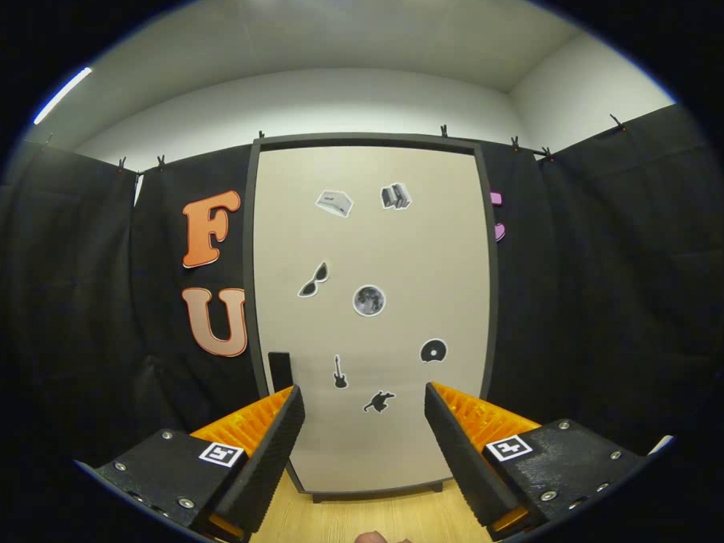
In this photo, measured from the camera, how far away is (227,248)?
85.9cm

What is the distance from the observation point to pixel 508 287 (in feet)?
2.859

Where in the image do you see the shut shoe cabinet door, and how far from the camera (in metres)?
(371, 318), 0.341 metres

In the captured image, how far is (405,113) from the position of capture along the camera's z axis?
104.3 centimetres

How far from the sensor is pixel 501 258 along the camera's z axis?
88.0 cm

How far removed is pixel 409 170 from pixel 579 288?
98.8 cm

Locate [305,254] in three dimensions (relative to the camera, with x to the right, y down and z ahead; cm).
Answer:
(-7.5, -2.6, 34.0)

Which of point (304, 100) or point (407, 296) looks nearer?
point (407, 296)

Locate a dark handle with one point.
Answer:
[280, 371]

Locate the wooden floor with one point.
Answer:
(360, 521)

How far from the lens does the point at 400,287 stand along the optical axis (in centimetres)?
34.5

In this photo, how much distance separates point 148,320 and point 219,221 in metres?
0.553

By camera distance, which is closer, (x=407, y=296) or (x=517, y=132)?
(x=407, y=296)

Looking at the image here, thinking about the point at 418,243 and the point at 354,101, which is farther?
the point at 354,101

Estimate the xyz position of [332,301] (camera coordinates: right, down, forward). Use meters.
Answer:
(-0.039, 0.045, 0.339)

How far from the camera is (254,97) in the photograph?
1.013 metres

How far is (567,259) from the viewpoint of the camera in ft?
2.813

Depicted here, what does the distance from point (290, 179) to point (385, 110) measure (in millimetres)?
1042

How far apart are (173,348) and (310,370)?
0.835 meters

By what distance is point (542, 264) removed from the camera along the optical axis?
880 mm
